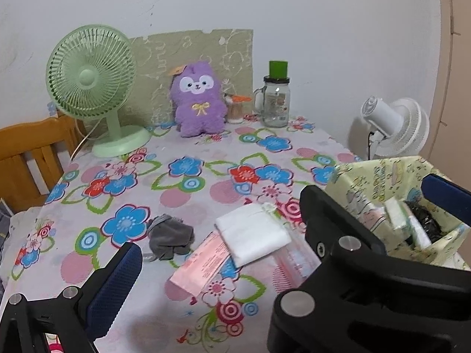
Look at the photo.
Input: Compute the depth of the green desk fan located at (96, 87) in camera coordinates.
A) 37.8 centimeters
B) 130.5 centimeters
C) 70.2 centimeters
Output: A
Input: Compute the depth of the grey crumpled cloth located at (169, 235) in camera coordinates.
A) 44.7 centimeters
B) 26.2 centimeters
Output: B
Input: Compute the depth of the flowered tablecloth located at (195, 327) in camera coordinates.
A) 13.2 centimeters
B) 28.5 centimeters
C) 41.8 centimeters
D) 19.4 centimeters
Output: D
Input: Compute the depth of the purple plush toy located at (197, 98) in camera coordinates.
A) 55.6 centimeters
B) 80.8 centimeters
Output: A
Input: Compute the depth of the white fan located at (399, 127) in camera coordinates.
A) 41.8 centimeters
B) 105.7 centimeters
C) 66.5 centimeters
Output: C
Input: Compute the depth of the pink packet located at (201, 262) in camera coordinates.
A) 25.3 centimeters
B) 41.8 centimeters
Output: A
